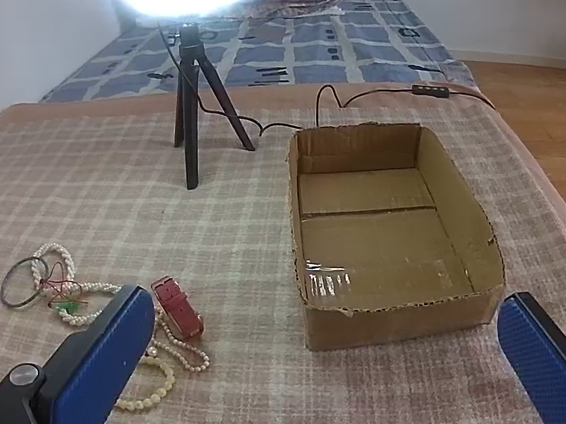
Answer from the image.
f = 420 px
> Sorting the image centre and the cardboard box at <395, 247> by x descending, which comes first, the centre or the object?
(A) the object
(B) the centre
(A) the object
> Tapping the cardboard box at <395, 247> on its right edge sends it which way, away from the centre or toward the centre of the image?
(A) toward the centre
(B) away from the centre
(A) toward the centre
